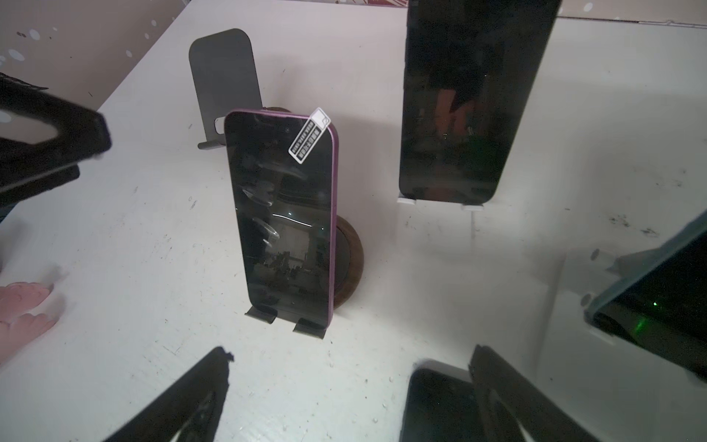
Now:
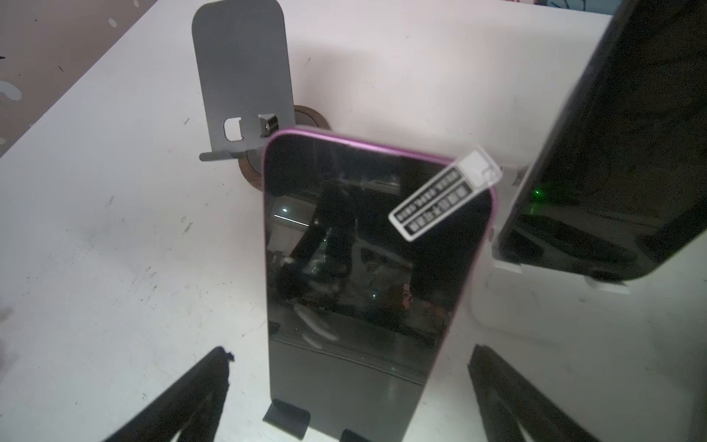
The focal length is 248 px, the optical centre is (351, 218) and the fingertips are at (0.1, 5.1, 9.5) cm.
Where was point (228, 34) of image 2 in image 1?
[213, 57]
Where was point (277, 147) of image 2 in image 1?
[231, 122]
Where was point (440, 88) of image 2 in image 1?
[383, 85]
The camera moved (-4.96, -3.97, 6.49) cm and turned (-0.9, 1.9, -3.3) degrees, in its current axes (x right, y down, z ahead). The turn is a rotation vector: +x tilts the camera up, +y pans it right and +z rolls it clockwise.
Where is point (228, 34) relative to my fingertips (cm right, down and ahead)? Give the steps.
Same point in image 1: (213, 57)
Lens distortion: small
With the camera's turn undone = (213, 57) rotated by (0.9, -1.9, 3.3) degrees = (210, 40)
Disparity in x = 210 - 228 = -18 px
Pixels from centre = 210 - 351 = -141 px
Depth = (focal length * move right - pixels from centre * move ahead) / disparity = (248 * (-4.96) - (-141) * 6.49) / (-18) = (-1230.08 - (-915.09)) / (-18) = -314.99 / (-18) = 17.5 cm
Right of the camera ≈ -8.7 cm
Down from the camera ≈ -12.1 cm
Offset = (right, down, depth) - fingertips = (-8.7, -12.1, 17.5) - (0.1, 5.1, 9.5) = (-8.8, -17.2, 8.0) cm
Is that point where the fingertips would close? no
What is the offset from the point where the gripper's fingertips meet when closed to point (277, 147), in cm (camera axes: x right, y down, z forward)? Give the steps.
Same point in image 1: (231, 122)
Lens distortion: small
With the camera's turn undone = (231, 122) rotated by (0.9, -1.9, 3.3) degrees = (226, 109)
Disparity in x = 226 - 277 = -51 px
Pixels from centre = 226 - 351 = -125 px
Depth = (focal length * move right - pixels from centre * move ahead) / disparity = (248 * (-4.96) - (-125) * 6.49) / (-51) = (-1230.08 - (-811.25)) / (-51) = -418.83 / (-51) = 8.2 cm
Right of the camera ≈ -2.4 cm
Down from the camera ≈ -2.2 cm
Offset = (right, down, depth) - fingertips = (-2.4, -2.2, 8.2) - (0.1, 5.1, 9.5) = (-2.5, -7.3, -1.3) cm
Is that point where the fingertips would close? no
